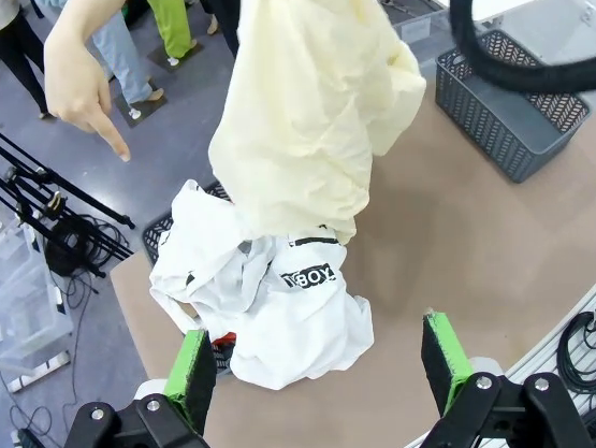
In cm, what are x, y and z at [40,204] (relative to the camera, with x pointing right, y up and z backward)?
(-90.0, 6.1, -114.9)

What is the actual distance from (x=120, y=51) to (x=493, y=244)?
77.61 inches

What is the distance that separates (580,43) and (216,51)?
7.210ft

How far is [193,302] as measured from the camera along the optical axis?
0.531 metres

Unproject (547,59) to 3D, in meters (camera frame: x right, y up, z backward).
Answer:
(1.445, 0.940, -1.778)

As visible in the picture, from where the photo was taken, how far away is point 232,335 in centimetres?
58.4

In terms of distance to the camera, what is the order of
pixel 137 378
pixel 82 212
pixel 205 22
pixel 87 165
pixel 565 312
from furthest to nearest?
pixel 205 22 > pixel 87 165 > pixel 82 212 > pixel 137 378 > pixel 565 312

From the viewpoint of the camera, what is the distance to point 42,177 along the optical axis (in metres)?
1.237

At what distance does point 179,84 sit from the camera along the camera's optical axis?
7.433 ft

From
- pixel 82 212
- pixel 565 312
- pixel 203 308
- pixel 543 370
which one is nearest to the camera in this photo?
pixel 203 308

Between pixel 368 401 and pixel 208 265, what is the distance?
1.151ft

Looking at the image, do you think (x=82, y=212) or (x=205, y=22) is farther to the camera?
(x=205, y=22)

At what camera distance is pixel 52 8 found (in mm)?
1398

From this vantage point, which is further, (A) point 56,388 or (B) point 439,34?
(B) point 439,34

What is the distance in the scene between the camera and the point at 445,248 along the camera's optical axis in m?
0.683

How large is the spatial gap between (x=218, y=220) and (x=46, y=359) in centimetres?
179.1

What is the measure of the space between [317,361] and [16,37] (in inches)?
106.47

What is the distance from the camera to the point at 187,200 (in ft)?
1.876

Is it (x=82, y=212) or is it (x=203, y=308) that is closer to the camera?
(x=203, y=308)

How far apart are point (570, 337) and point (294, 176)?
0.735 metres

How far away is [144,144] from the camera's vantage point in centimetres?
209.9

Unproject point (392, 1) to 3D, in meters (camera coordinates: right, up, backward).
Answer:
(0.649, 1.519, -2.307)

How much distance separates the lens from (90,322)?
1.691m
